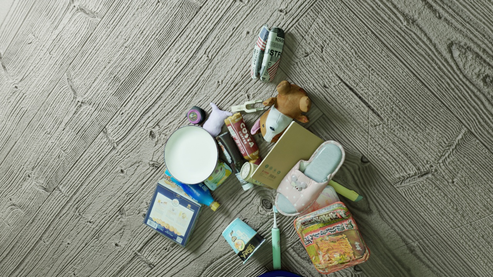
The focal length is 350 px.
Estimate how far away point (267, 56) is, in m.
1.013
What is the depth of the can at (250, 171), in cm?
109.2
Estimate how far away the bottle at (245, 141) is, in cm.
110.8
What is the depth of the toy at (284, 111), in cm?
103.9
